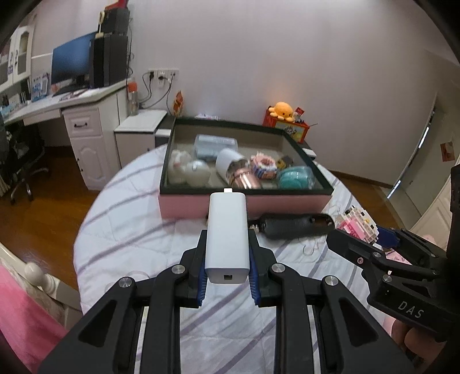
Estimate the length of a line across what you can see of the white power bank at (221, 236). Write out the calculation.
Physical size ≈ 2.2 cm
Endpoints: (207, 236), (247, 236)
Size in the image = 247 - 207 = 40 px
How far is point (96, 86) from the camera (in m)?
0.76
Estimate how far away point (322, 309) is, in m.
0.06
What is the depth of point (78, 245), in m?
0.17
